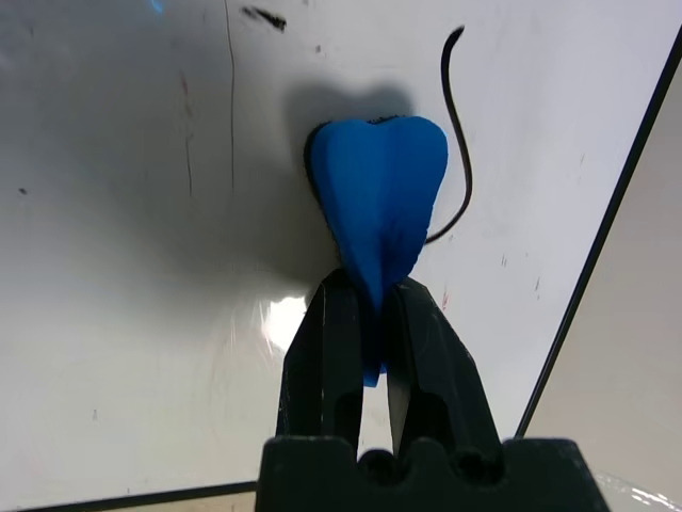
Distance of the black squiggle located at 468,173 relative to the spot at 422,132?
around 3.7 centimeters
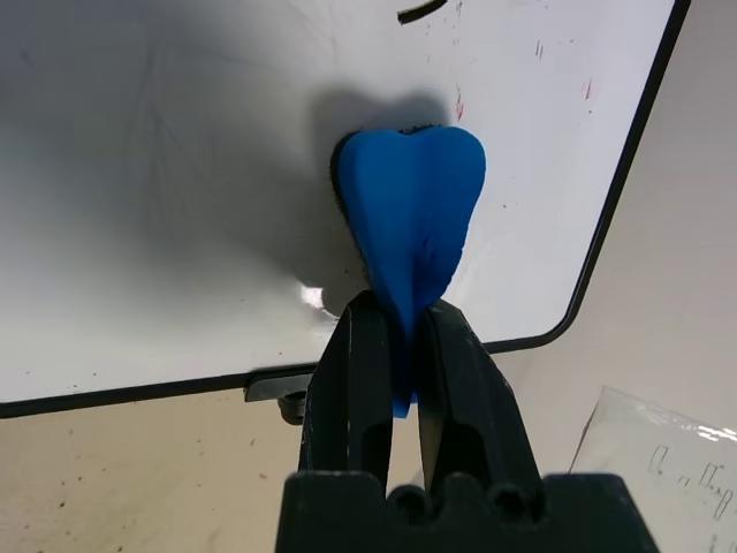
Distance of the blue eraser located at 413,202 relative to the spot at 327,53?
around 3.9 centimeters
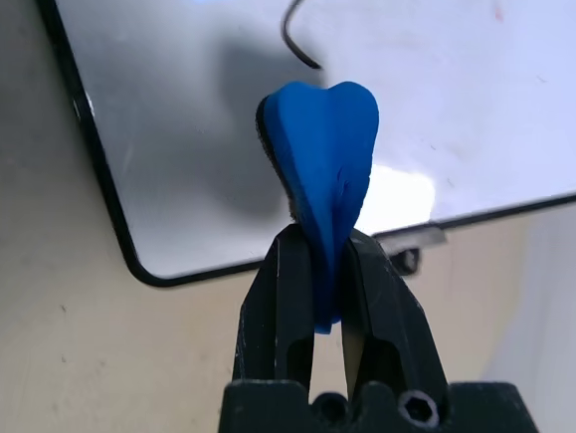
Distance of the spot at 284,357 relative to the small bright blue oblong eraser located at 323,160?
around 5.4 centimeters
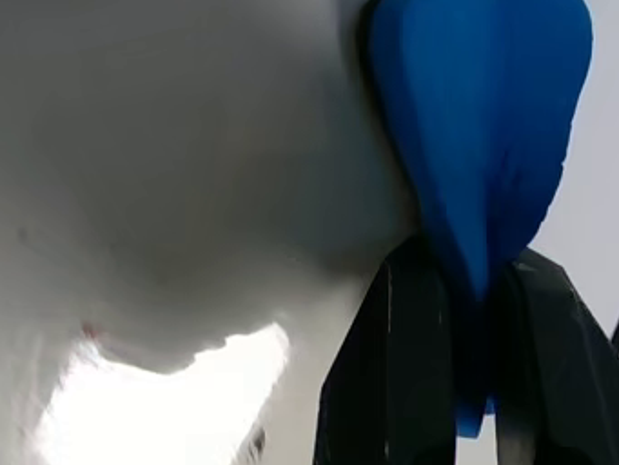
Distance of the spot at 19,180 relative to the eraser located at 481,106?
around 6.4 centimeters
